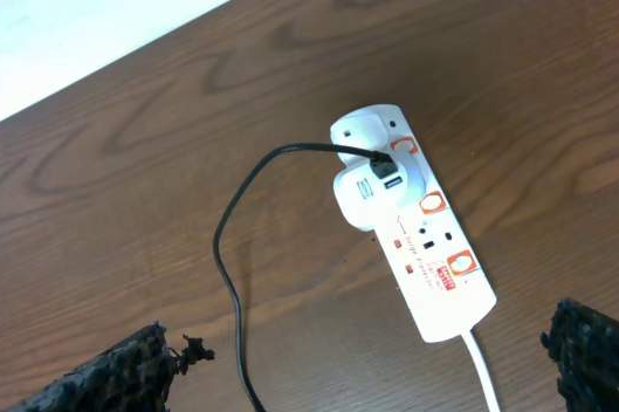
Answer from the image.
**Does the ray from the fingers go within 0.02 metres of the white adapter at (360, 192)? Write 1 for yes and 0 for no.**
0

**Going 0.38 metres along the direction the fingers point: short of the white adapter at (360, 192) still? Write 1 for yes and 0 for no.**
0

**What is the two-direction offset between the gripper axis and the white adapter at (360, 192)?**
0.011 metres right; 0.041 metres down

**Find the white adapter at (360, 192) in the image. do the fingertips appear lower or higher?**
lower

